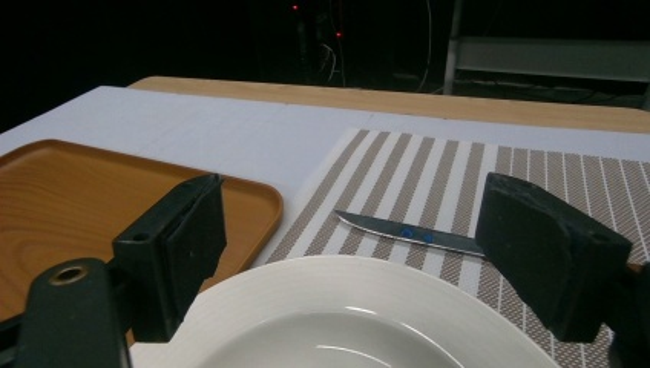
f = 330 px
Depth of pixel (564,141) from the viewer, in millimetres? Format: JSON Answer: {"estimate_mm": 297}
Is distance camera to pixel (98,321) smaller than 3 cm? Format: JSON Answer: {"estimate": false}
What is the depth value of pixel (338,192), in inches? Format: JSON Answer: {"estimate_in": 11.1}
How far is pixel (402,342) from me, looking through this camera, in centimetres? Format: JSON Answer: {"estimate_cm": 15.7}
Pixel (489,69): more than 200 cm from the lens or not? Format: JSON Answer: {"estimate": false}
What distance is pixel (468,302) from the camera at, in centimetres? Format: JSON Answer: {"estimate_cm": 15.5}
